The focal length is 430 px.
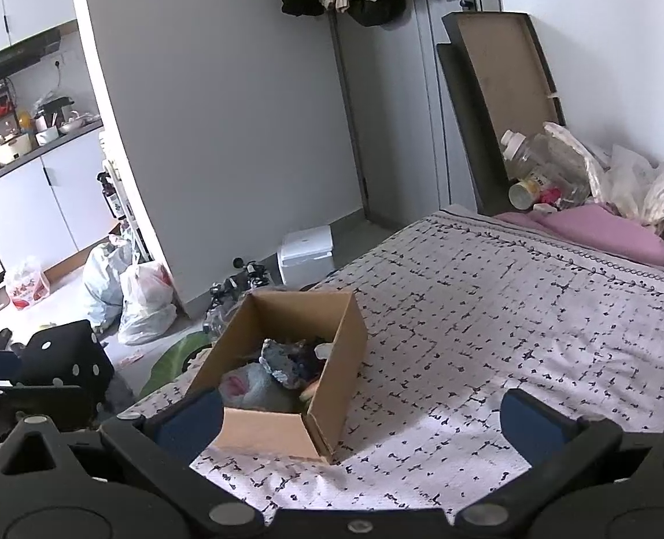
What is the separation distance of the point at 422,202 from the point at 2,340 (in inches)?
82.02

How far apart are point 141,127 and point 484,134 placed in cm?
103.7

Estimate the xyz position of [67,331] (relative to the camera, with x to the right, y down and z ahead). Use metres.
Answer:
(-0.881, 0.195, 1.231)

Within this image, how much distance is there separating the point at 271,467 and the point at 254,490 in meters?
0.035

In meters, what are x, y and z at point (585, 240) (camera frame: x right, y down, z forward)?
(0.450, -0.057, 0.678)

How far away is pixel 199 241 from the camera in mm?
1509

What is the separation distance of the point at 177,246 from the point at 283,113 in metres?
0.625

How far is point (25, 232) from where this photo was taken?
2034 mm

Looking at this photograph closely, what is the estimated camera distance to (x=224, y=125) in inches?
56.03

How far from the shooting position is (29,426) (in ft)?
0.233

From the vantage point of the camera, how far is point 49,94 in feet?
6.838

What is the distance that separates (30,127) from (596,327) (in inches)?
111.06

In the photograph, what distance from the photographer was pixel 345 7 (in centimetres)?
123.0

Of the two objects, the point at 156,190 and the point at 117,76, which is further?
the point at 156,190

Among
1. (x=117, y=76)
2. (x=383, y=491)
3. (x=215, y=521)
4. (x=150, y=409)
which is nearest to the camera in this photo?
(x=215, y=521)

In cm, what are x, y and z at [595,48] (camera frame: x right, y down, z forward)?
(65.0, -57.1, 83.7)

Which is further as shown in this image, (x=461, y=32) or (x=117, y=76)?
(x=117, y=76)

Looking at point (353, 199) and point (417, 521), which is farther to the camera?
point (353, 199)

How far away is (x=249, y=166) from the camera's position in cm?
153.4

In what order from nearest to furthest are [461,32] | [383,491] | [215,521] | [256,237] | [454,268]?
[215,521]
[383,491]
[454,268]
[461,32]
[256,237]

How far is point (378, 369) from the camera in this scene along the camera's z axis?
537 millimetres

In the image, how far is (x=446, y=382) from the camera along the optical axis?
0.491 m

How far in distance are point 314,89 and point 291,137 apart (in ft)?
0.706
